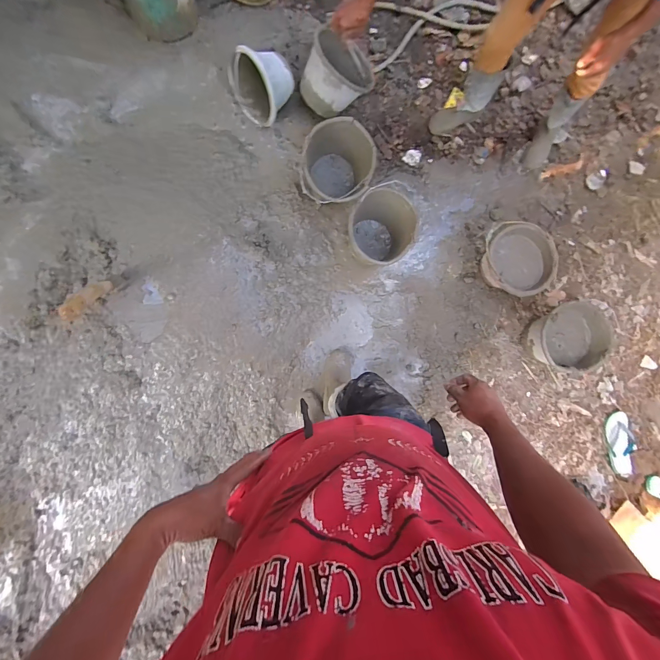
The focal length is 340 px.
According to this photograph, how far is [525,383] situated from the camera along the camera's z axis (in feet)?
5.142

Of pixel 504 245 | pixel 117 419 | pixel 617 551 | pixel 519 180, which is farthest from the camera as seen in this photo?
pixel 519 180

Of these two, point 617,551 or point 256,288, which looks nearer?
point 617,551

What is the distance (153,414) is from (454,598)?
4.463ft

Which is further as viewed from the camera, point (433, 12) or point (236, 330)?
point (433, 12)

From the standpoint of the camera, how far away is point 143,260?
1294 millimetres

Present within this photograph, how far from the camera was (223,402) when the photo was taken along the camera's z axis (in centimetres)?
136.0

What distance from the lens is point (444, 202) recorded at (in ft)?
5.331

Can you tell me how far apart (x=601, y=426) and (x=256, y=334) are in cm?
163.5

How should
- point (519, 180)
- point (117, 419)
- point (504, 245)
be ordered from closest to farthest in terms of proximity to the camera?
point (117, 419), point (504, 245), point (519, 180)

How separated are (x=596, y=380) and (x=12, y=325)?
96.76 inches

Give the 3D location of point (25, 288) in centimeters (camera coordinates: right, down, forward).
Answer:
(-111.5, -15.3, 123.3)

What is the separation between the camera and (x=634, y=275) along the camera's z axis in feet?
5.556

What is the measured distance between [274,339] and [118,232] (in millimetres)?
711

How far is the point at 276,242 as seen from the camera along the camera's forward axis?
1403 mm

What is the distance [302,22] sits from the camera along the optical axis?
1.541m

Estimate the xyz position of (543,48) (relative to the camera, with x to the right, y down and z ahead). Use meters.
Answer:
(1.114, -1.473, 1.758)

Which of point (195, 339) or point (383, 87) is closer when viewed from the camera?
point (195, 339)

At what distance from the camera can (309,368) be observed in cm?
143.2

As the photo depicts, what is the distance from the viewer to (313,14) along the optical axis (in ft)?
5.084

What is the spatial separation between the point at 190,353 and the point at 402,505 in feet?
3.877

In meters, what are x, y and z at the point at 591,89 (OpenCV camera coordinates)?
(0.964, -0.885, 1.241)

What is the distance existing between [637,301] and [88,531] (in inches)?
105.34
